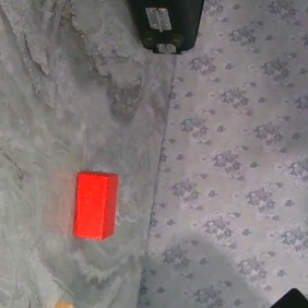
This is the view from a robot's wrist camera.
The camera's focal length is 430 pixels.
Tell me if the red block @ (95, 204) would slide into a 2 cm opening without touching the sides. No.
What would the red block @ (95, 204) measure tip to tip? Around 6.2 cm long.
